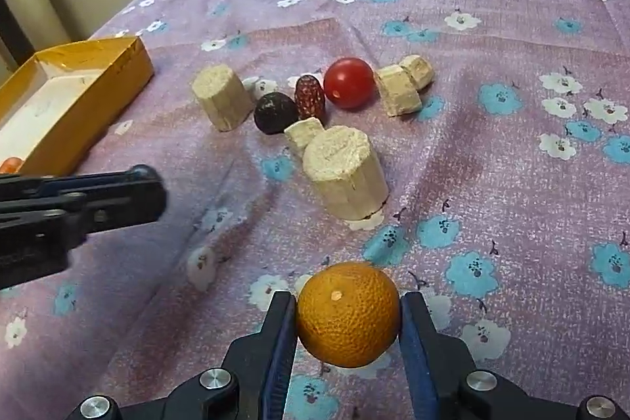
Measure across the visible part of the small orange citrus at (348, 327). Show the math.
Actual span ≈ 3.1 cm
Edges: (348, 261), (348, 368)
Apparent span = 368 - 261 = 107 px
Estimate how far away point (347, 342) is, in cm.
10.6
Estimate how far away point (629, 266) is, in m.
0.140
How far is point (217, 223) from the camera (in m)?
0.202
